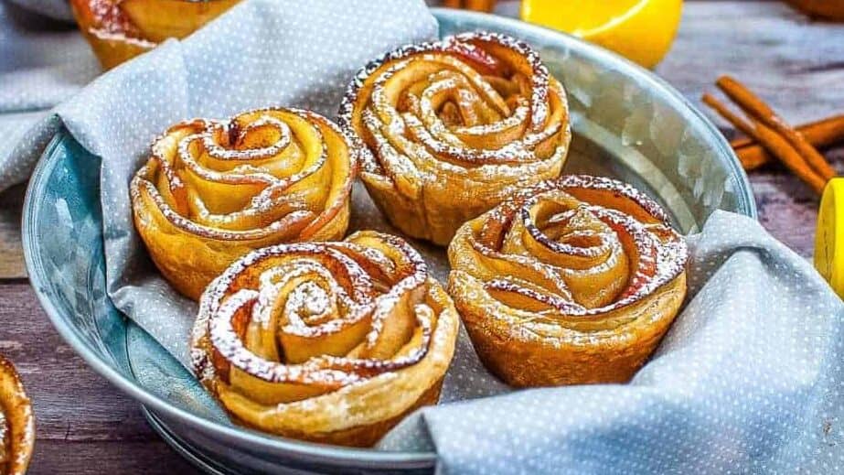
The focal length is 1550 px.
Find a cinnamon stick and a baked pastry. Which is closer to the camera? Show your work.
Cinnamon stick: pixel (771, 144), depth ≈ 58.1 cm
Baked pastry: pixel (325, 338), depth ≈ 42.4 cm
Comparison: 42.4 < 58.1
Closer to the camera: baked pastry
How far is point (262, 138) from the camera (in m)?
0.50
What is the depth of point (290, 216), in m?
0.48
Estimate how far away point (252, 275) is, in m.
0.45
